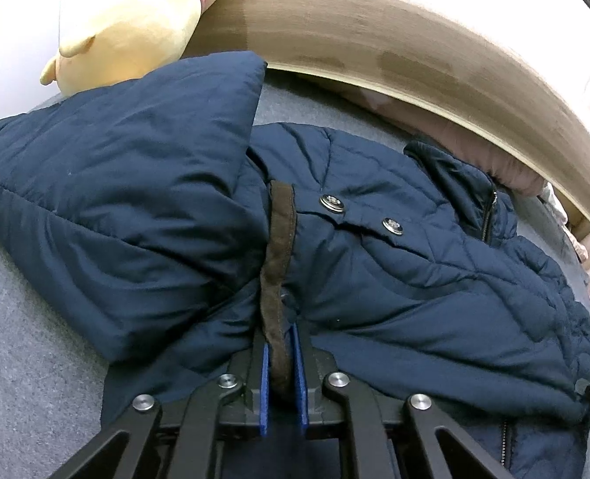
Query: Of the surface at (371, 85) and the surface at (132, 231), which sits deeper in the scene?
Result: Farther: the surface at (371, 85)
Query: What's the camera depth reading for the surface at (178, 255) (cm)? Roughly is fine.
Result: Somewhere near 9 cm.
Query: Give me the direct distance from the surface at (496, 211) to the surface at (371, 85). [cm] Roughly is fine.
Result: 35 cm or so.
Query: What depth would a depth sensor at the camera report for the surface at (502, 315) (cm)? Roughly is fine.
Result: It's roughly 11 cm from the lens.
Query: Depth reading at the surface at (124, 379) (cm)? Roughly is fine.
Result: The camera is 8 cm from the surface at (124, 379).
